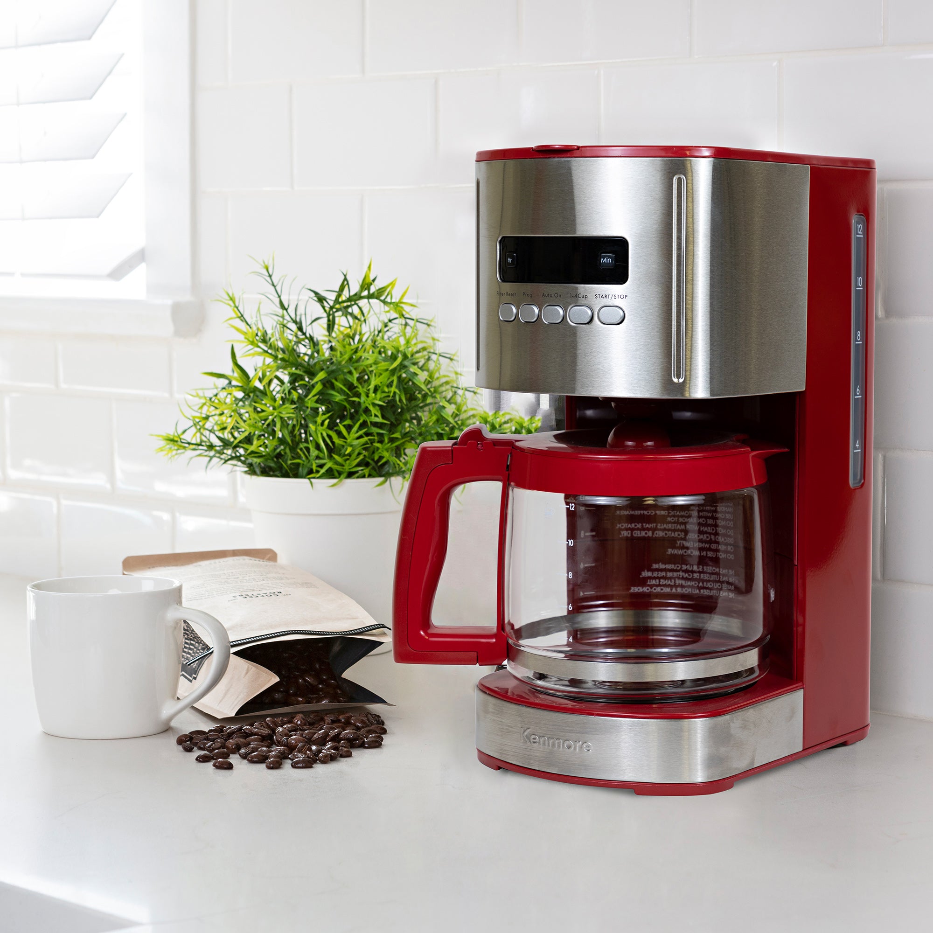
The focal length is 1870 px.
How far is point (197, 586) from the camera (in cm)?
120.7
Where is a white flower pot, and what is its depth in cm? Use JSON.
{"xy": [333, 532], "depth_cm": 127.7}
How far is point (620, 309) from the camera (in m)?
0.963
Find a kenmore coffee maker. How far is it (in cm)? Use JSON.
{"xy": [664, 463], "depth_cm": 99.8}
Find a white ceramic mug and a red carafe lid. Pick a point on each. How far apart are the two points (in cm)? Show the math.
White ceramic mug: pixel (112, 655), depth ≈ 107.5 cm
Red carafe lid: pixel (632, 459), depth ≈ 99.6 cm
Offset across the image ≈ 31.3 cm
Depth offset = 107.5 − 99.6 = 7.9 cm
Total distance = √(offset across the image² + depth offset²) = √(31.3² + 7.9²) = 32.3 cm
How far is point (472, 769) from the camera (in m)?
1.055
